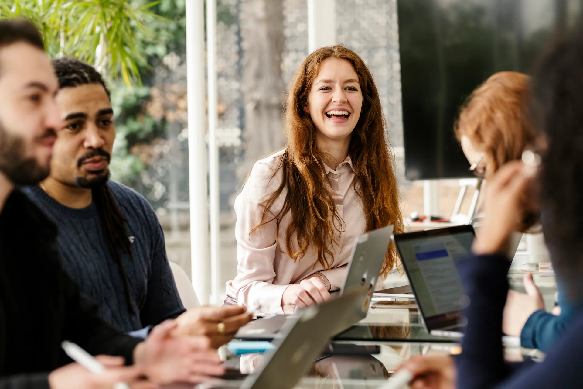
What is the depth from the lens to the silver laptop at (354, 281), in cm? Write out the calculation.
Opposite edges: (244, 339), (392, 225)
True size across the line of sight ~ 32.5 cm
Apparent size = sqrt((392 - 244)**2 + (339 - 225)**2) = 187 px
Focal length ~ 1080 px
Distance = focal length * true size / apparent size = 1080 * 32.5 / 187 = 187.7 cm
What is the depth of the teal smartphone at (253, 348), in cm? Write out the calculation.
Opposite edges: (227, 348), (274, 346)
True size across the line of sight ~ 7.8 cm
Apparent size = sqrt((274 - 227)**2 + (348 - 346)**2) = 47 px
Distance = focal length * true size / apparent size = 1080 * 7.8 / 47 = 179.2 cm
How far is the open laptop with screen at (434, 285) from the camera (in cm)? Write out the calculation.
Opposite edges: (434, 229), (434, 330)
True size across the line of sight ~ 17.2 cm
Apparent size = 330 - 229 = 101 px
Distance = focal length * true size / apparent size = 1080 * 17.2 / 101 = 183.9 cm
